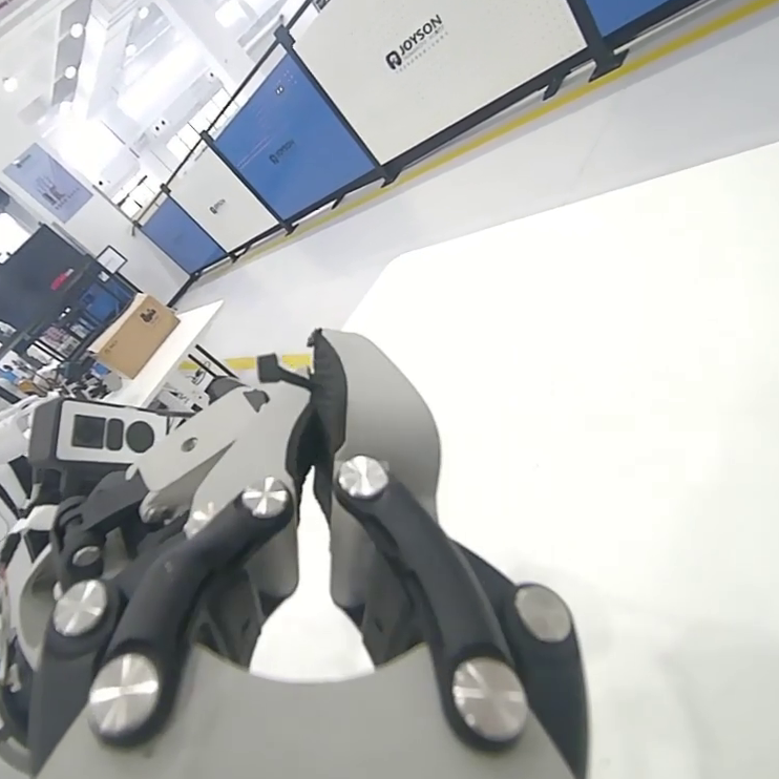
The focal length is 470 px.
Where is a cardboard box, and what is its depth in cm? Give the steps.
Pixel: (135, 334)
Edge pixels: (108, 367), (160, 302)
Span in pixels = √((160 - 108)² + (367 - 302)²) = 83 px
Physical span ≈ 31.1 cm
Distance from the camera = focal length · physical span / span in pixels = 470 · 31.1 / 83 = 176.1 cm
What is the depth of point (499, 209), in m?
2.00
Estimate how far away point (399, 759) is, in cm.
5.5
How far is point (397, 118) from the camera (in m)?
2.77
